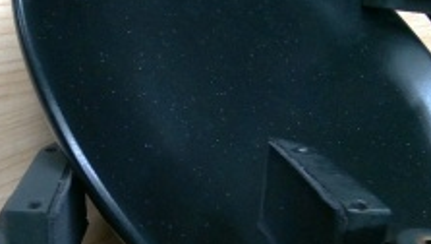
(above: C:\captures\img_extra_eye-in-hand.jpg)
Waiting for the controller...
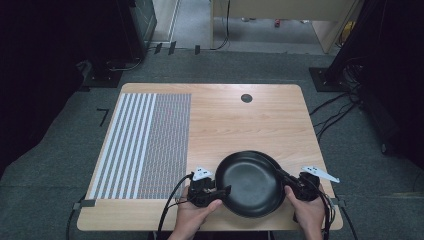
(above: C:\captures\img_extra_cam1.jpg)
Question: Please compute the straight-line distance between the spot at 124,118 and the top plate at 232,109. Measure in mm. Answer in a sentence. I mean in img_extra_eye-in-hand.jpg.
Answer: The distance of the spot at 124,118 from the top plate at 232,109 is about 63 millimetres.

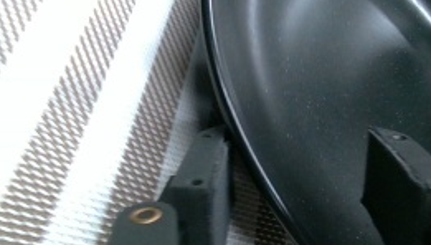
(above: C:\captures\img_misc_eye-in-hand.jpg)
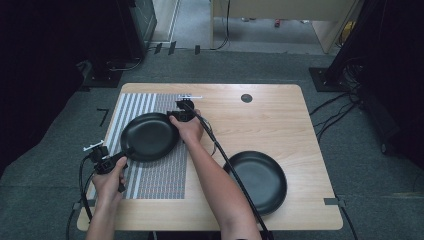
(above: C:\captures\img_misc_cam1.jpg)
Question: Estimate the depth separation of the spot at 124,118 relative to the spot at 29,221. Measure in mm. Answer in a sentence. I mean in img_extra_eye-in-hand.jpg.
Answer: From the viewpoint, the spot at 124,118 is farther than the spot at 29,221 by approximately 59 millimetres.

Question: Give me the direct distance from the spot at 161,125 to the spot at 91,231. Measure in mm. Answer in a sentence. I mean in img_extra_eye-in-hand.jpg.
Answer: The actual distance between the spot at 161,125 and the spot at 91,231 is close to 43 millimetres.

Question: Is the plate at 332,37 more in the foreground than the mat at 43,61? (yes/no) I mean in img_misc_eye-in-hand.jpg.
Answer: no

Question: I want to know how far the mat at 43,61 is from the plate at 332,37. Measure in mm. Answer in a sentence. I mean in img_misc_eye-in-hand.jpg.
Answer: distance from the mat at 43,61 to the plate at 332,37 is roughly 124 millimetres

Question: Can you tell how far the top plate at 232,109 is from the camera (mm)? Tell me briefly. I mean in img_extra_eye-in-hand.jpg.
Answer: The top plate at 232,109 sits 178 millimetres from the camera.

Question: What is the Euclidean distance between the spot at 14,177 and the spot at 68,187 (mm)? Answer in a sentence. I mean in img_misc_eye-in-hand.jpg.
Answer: distance from the spot at 14,177 to the spot at 68,187 is roughly 12 millimetres

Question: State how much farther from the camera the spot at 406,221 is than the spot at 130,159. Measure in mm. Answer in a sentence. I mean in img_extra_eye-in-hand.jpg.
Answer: The range offset of the spot at 406,221 beyond the spot at 130,159 is 76 millimetres.

